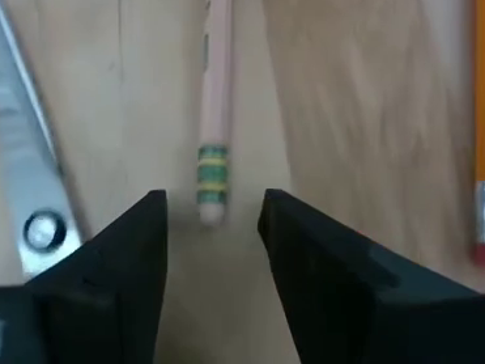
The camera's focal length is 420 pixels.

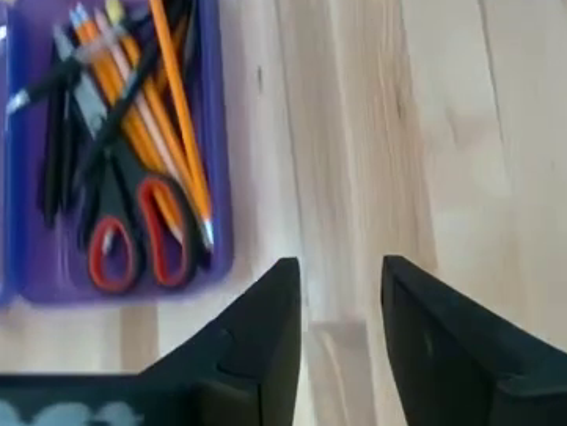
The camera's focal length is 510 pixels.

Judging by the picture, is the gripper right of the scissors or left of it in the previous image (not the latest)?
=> right
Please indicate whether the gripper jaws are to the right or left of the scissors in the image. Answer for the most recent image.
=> right
